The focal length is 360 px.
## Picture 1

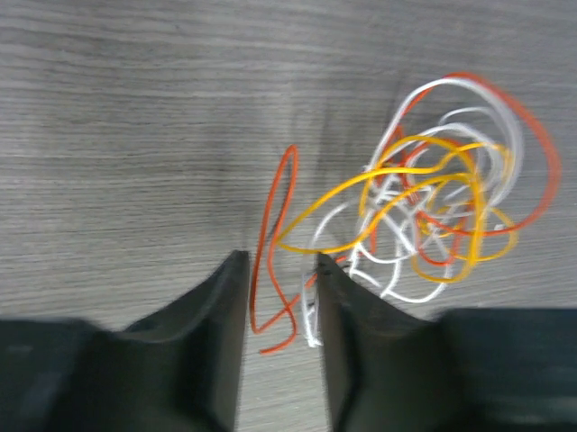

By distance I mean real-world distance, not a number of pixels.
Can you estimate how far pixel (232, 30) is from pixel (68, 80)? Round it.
7 cm
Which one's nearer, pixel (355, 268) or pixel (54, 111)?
pixel (54, 111)
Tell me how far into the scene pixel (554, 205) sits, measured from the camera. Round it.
24 cm
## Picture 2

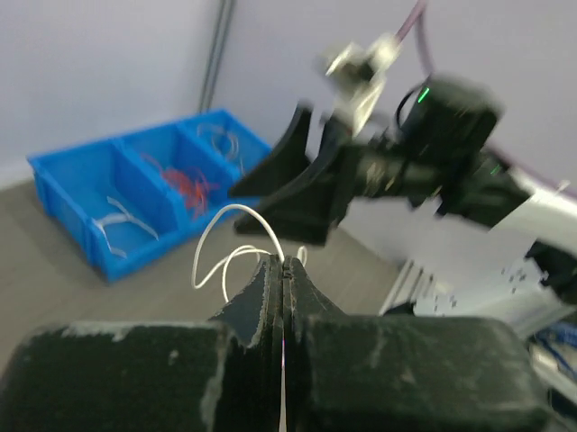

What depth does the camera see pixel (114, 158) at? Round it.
69 cm
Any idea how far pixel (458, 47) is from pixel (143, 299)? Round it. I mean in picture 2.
72 cm
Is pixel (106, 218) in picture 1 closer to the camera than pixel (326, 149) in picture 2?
yes
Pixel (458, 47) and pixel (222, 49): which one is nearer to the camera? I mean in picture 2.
pixel (458, 47)
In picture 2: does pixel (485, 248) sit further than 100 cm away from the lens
no
